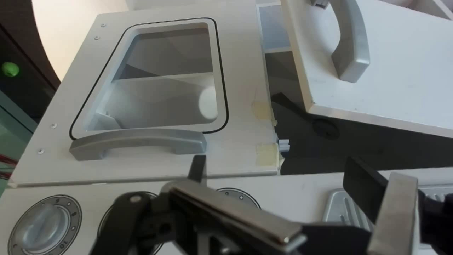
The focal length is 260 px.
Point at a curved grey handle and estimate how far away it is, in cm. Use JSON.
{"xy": [354, 46], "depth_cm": 17.4}
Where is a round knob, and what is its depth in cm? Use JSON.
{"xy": [44, 224], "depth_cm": 20.8}
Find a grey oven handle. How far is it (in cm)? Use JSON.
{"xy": [138, 139], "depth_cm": 22.6}
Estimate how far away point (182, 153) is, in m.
0.240
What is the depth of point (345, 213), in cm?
19.6
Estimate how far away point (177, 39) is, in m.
0.393
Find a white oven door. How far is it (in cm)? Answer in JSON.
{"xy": [244, 78], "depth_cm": 29.3}
